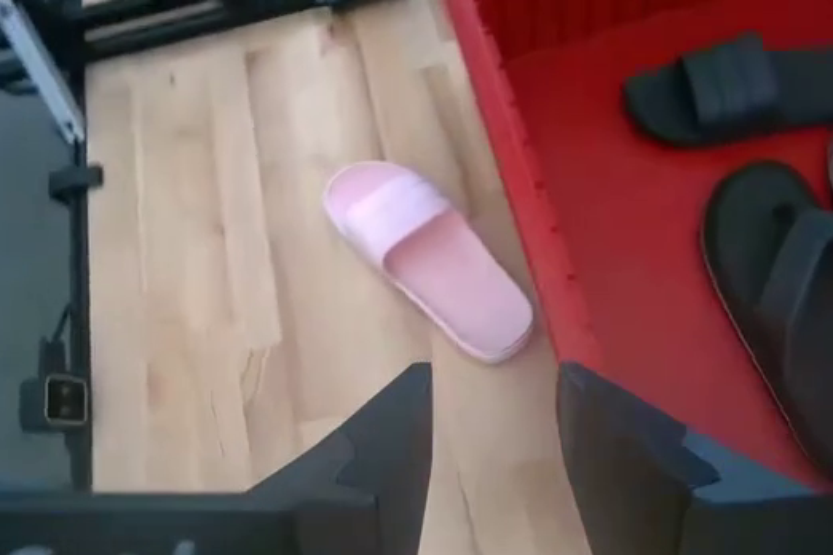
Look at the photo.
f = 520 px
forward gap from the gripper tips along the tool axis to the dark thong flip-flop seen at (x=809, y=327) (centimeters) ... 30
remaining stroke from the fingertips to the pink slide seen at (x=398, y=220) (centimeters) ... 37
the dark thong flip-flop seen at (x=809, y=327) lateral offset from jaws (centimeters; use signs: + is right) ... 29
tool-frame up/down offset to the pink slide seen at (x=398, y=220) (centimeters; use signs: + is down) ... 5
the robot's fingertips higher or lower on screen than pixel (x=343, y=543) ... higher
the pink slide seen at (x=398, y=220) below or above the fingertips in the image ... above
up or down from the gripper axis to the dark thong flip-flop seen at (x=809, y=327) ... down
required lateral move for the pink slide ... left
